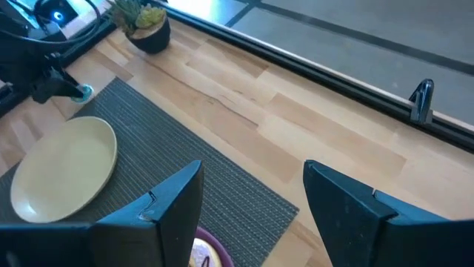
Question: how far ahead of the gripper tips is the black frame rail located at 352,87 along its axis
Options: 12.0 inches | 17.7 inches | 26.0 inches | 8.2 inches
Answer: 12.0 inches

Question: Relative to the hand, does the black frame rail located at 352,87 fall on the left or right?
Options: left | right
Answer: right

